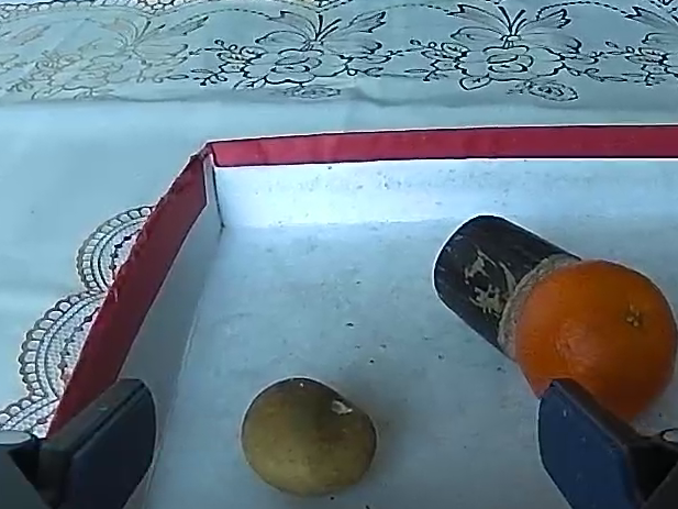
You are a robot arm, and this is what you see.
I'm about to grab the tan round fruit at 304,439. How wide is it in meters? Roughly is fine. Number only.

0.03

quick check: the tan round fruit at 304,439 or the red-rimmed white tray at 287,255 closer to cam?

tan round fruit

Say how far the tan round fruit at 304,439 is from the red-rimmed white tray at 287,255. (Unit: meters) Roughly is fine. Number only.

0.11

